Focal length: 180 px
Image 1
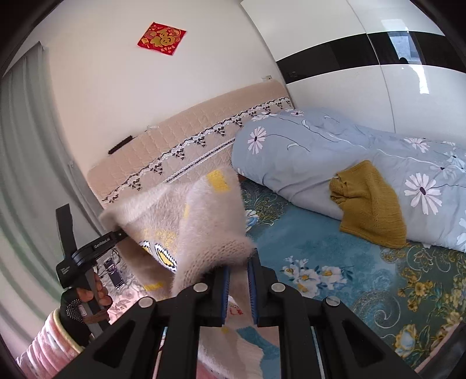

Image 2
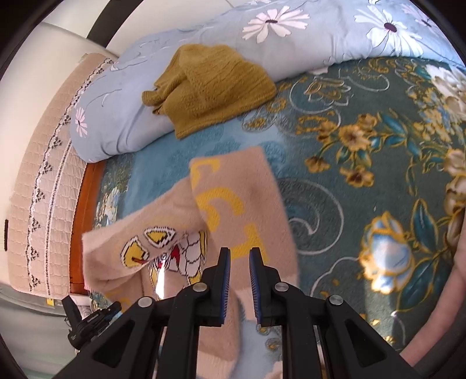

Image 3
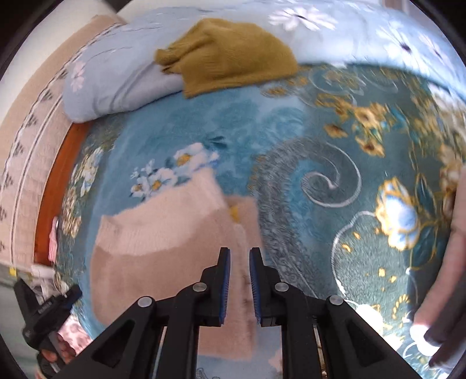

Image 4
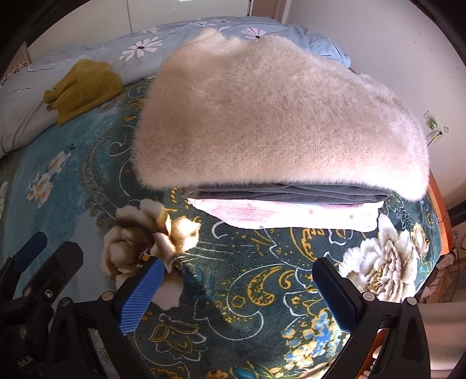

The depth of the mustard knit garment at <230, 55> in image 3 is 10.5 inches.
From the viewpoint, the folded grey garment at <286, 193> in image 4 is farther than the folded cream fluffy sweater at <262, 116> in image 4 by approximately 2.9 inches.
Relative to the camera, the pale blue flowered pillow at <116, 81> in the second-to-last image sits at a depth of 16.4 inches.
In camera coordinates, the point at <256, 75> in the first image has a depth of 55.5 inches.
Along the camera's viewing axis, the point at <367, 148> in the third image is 7.5 inches out.
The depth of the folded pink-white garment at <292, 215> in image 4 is 8.3 inches.
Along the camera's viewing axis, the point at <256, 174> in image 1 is 40.6 inches out.
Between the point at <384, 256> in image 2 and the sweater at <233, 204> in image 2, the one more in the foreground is the point at <384, 256> in image 2.
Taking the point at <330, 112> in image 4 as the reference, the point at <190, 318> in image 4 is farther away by 3.4 inches.
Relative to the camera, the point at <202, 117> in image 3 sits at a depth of 12.9 inches.
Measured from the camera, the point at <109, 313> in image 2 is 10.8 inches away.
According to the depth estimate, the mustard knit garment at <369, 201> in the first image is 20.2 inches from the camera.
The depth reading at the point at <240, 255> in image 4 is 8.5 inches.
